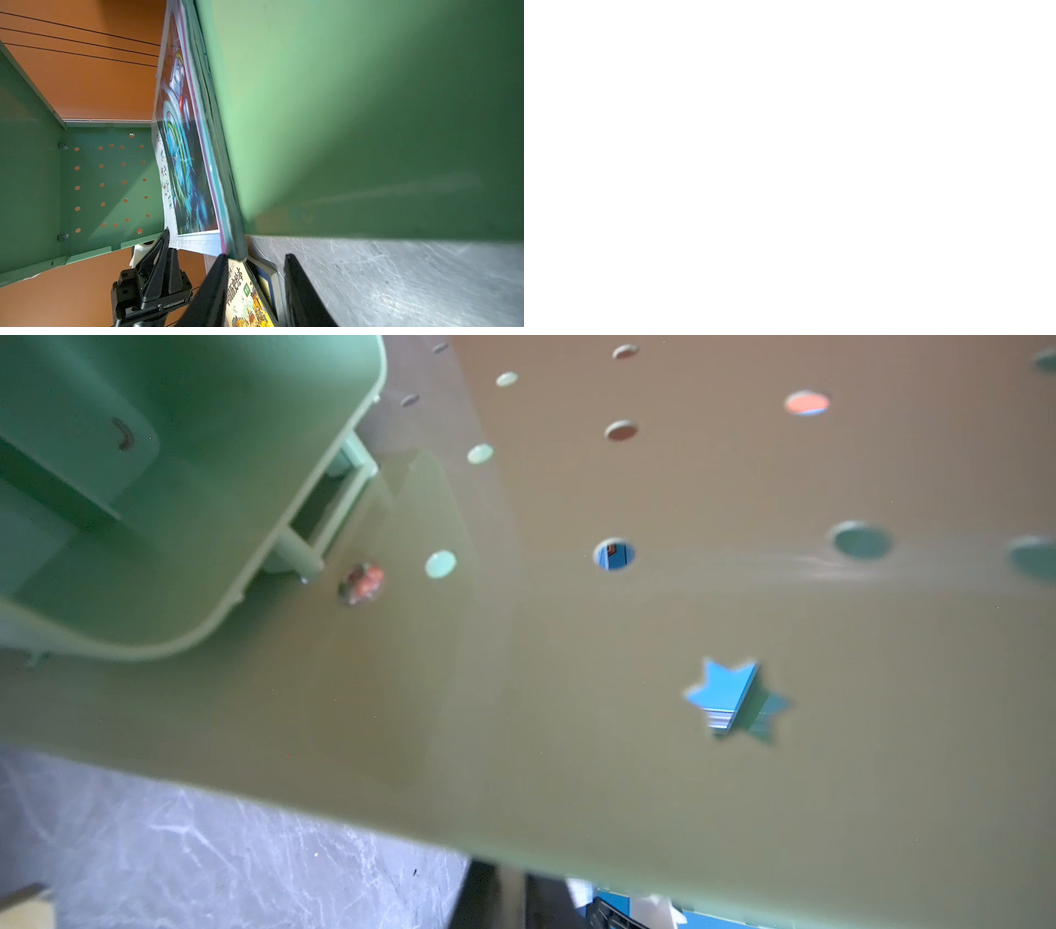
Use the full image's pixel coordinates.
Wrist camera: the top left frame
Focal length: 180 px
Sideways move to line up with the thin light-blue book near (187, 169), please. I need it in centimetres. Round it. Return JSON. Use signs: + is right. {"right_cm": -6}
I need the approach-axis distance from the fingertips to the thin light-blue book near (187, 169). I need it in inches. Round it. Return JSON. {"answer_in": 3}
